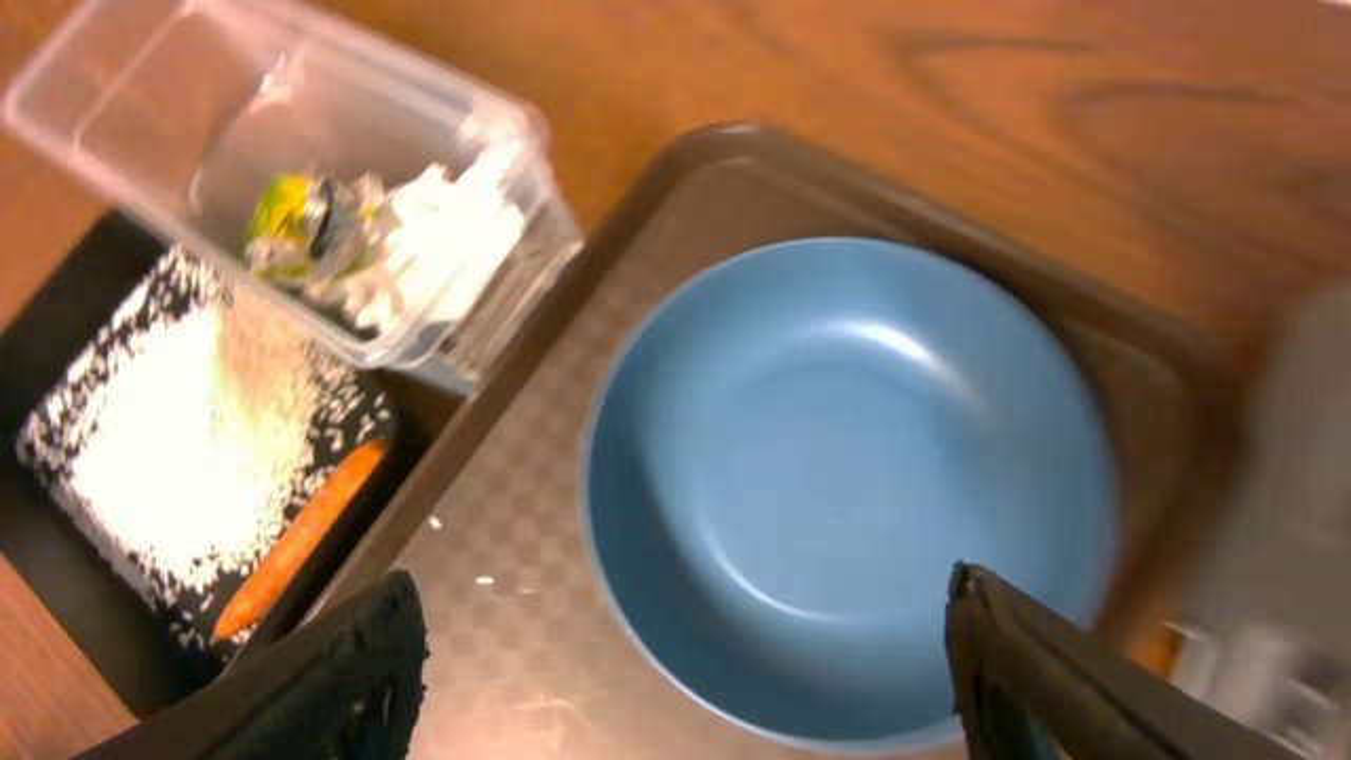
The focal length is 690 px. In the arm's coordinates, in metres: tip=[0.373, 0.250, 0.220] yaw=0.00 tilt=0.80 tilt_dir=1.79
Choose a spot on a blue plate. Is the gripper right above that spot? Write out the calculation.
Blue plate: pixel (847, 440)
Spot straight below the gripper: (780, 625)
Error right in the image: about 0.035 m
Error up in the image: about 0.081 m
Image right, in the arm's axes = (cos(yaw), sin(yaw)) = (cos(0.00), sin(0.00)) = (1.000, 0.000)
Image up, in the arm's axes = (-sin(yaw), cos(yaw)) = (0.000, 1.000)
Move = error right * image right + error up * image up = 0.035 * (1.000, 0.000) + 0.081 * (0.000, 1.000) = (0.035, 0.081) m
Target = tip + move = (0.373, 0.250) + (0.035, 0.081) = (0.408, 0.331) m
Distance to move = sqrt(0.035^2 + 0.081^2) = 0.088 m
Lined up (within 0.02 m)? 0.088 >= 0.02, so no
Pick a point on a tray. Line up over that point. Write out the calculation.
Tray: pixel (541, 682)
Spot straight below the gripper: (780, 625)
Error right in the image: about -0.110 m
Error up in the image: about -0.026 m
Image right, in the arm's axes = (cos(yaw), sin(yaw)) = (cos(0.00), sin(0.00)) = (1.000, 0.000)
Image up, in the arm's axes = (-sin(yaw), cos(yaw)) = (0.000, 1.000)
Move = error right * image right + error up * image up = -0.110 * (1.000, 0.000) + (-0.026) * (0.000, 1.000) = (-0.110, -0.026) m
Target = tip + move = (0.373, 0.250) + (-0.110, -0.026) = (0.263, 0.224) m
Distance to move = sqrt((-0.110)^2 + (-0.026)^2) = 0.113 m
Lined up to begin with (within 0.02 m)? 0.113 >= 0.02, so no
